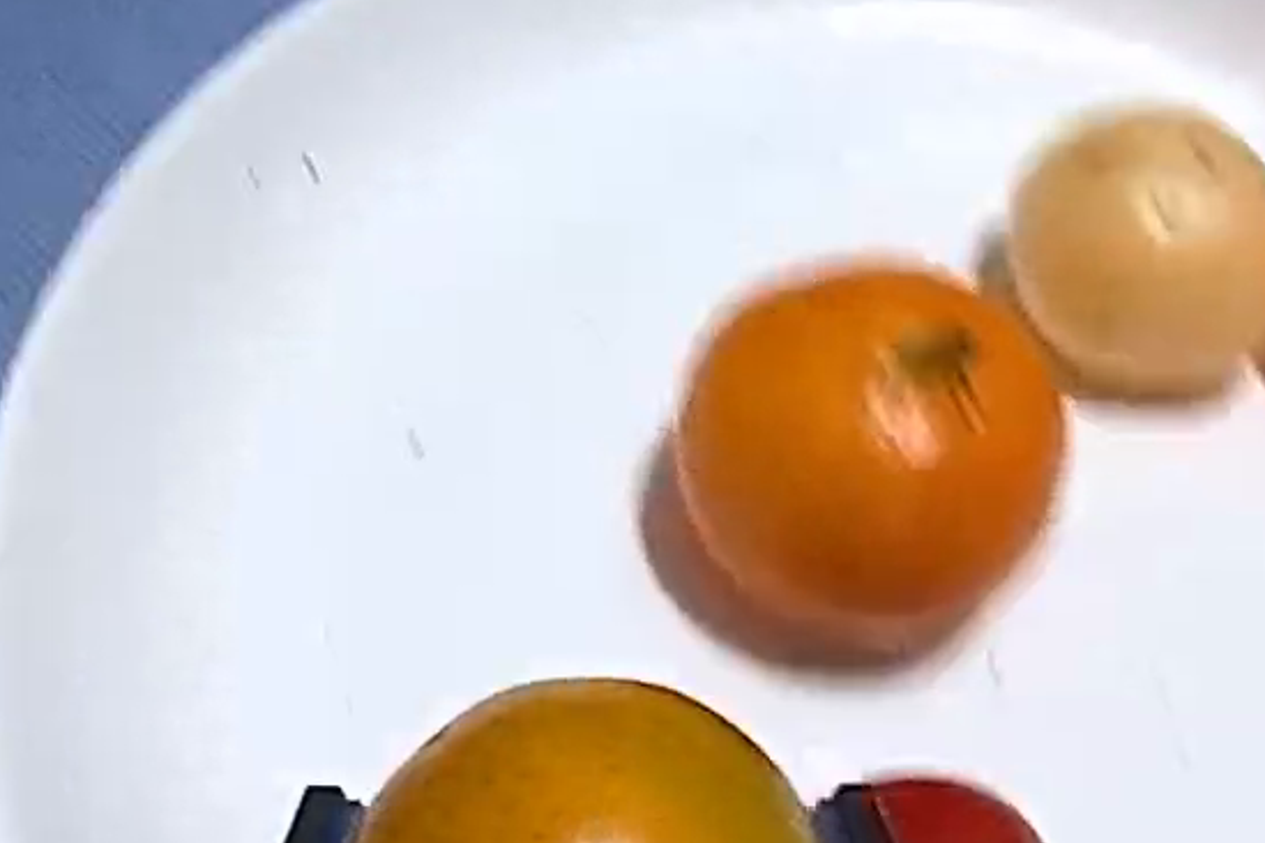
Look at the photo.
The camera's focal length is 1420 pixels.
Suppose someone at the camera is told the yellow-orange tomato located at 865,445 is rightward of the pale yellow fruit located at 1160,256. Were they told the truth? -> no
Which side of the photo, top or bottom, should a crop start from so that the pale yellow fruit located at 1160,256 disappears before the yellow-orange tomato located at 865,445? -> top
Suppose a tracker confused the two and placed the pale yellow fruit located at 1160,256 at the yellow-orange tomato located at 865,445's location. In the image, is its error toward the right or left? -> left
Which of the pale yellow fruit located at 1160,256 or the yellow-orange tomato located at 865,445 survives longer if the picture is cropped upward from its bottom? -> the pale yellow fruit
